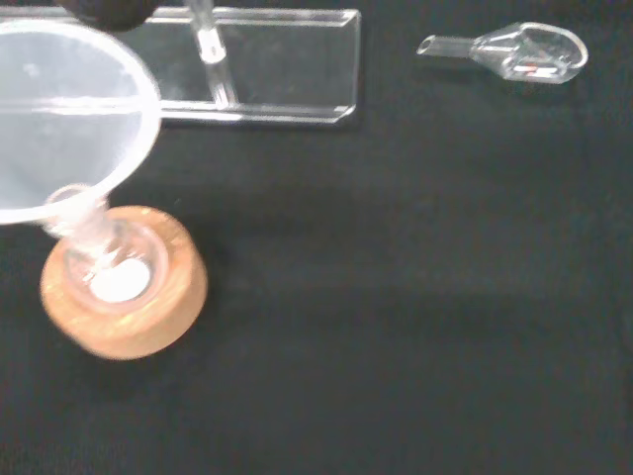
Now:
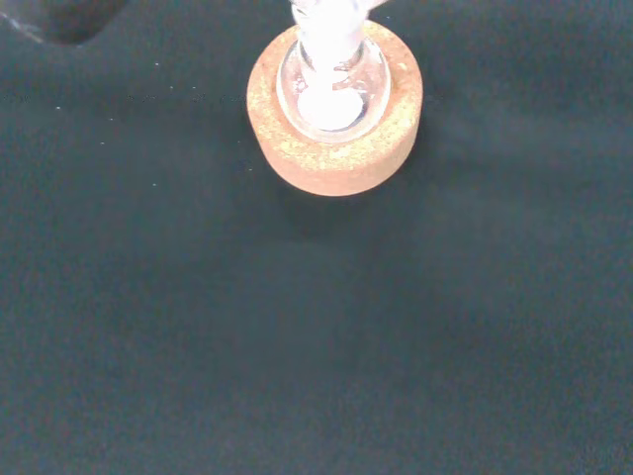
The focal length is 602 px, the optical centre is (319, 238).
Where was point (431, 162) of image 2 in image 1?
[219, 315]
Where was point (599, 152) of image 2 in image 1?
[355, 288]
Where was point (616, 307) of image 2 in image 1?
[378, 419]
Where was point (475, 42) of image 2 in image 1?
[250, 212]
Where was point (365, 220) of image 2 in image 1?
[162, 375]
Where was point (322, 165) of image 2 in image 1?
[110, 332]
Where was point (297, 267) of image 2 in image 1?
[100, 430]
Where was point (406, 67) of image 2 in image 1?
[180, 242]
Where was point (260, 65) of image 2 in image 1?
[58, 255]
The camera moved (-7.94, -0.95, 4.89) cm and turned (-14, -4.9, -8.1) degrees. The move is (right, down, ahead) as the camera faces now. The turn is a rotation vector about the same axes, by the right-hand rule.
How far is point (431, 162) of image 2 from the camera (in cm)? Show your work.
Same point in image 1: (219, 315)
Lens distortion: small
With the camera's turn undone = (219, 315) rotated by (14, 4.9, 8.1) degrees = (272, 156)
Shift in x = 272 - 431 = -159 px
Pixels from centre = 272 - 319 = -47 px
Depth = (focal length × move right - pixels from centre × move ahead) / shift = (602 × (-7.94) - (-47) × 4.89) / (-159) = (-4779.88 - (-229.83)) / (-159) = -4550.05 / (-159) = 28.6 cm
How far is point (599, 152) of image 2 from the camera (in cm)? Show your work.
Same point in image 1: (355, 288)
Lens distortion: small
With the camera's turn undone = (355, 288) rotated by (14, 4.9, 8.1) degrees = (411, 149)
Shift in x = 411 - 599 = -188 px
Pixels from centre = 411 - 319 = 92 px
Depth = (focal length × move right - pixels from centre × move ahead) / shift = (602 × (-7.94) - 92 × 4.89) / (-188) = (-4779.88 - 449.88) / (-188) = -5229.76 / (-188) = 27.8 cm
